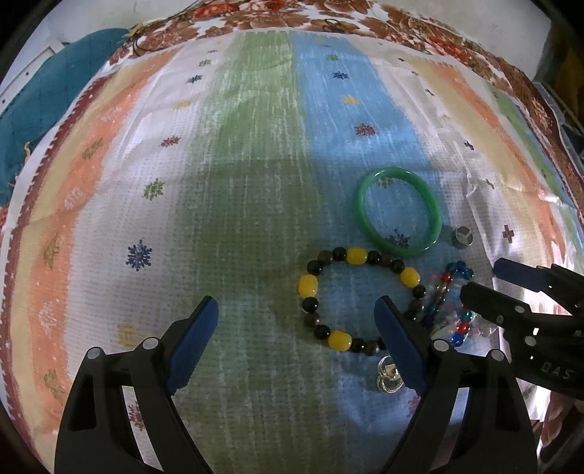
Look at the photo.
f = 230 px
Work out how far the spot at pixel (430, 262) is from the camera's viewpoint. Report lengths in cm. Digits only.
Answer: 14.5
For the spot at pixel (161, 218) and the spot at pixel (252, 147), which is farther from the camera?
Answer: spot at pixel (252, 147)
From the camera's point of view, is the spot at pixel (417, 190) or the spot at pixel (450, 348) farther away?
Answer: spot at pixel (417, 190)
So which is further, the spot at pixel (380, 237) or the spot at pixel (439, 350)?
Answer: spot at pixel (380, 237)
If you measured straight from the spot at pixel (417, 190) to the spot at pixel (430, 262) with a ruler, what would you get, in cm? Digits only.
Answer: 6.2
